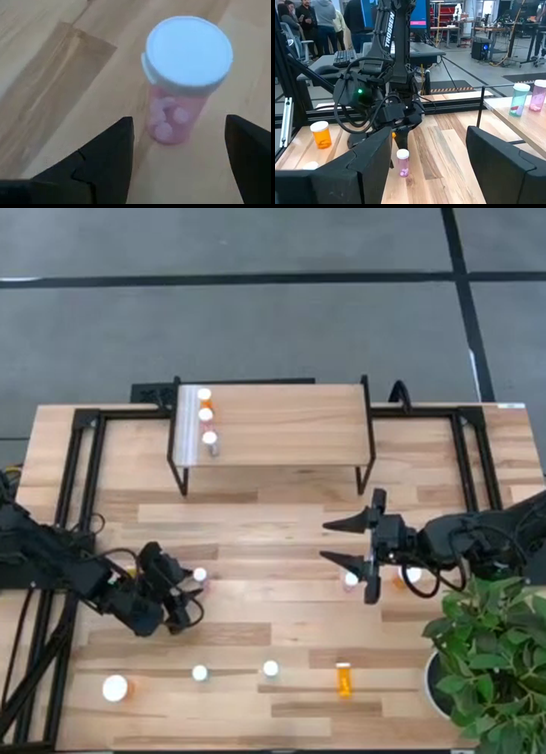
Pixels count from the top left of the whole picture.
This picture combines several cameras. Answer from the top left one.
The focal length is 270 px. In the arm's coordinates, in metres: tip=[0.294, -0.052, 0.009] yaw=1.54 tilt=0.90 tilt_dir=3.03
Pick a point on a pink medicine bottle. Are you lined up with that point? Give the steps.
Pink medicine bottle: at (183, 79)
Spot straight below the gripper: (179, 128)
Gap right in the image ≈ -0.006 m
Gap up in the image ≈ 0.000 m
Image right, in the arm's axes = (cos(yaw), sin(yaw)) = (cos(1.54), sin(1.54)) = (0.031, 1.000)
Image up, in the arm's axes = (-sin(yaw), cos(yaw)) = (-1.000, 0.031)
Move = gap right * image right + gap up * image up = -0.006 * (0.031, 1.000) + 0.000 * (-1.000, 0.031) = (0.000, -0.006) m
Goal = tip + move = (0.294, -0.052) + (0.000, -0.006) = (0.294, -0.058) m
Distance to move = sqrt(0.000^2 + (-0.006)^2) = 0.006 m
Lined up (within 0.02 m)? 0.006 < 0.02, so yes
